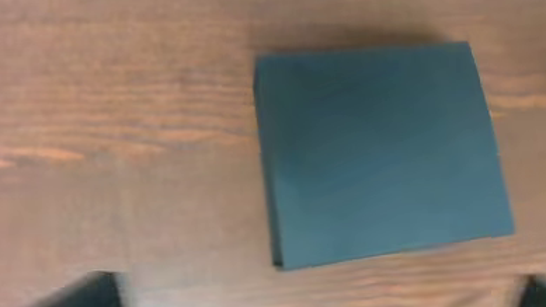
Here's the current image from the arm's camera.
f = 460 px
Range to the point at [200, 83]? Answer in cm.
Around 47.5 centimeters.

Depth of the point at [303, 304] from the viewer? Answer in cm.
Around 43.0 centimeters.

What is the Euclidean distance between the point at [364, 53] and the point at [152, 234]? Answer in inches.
Around 10.1 inches.

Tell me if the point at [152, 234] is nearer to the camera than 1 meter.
Yes.

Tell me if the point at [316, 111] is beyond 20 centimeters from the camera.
Yes.

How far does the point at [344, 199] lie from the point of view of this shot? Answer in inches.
Around 14.5 inches.

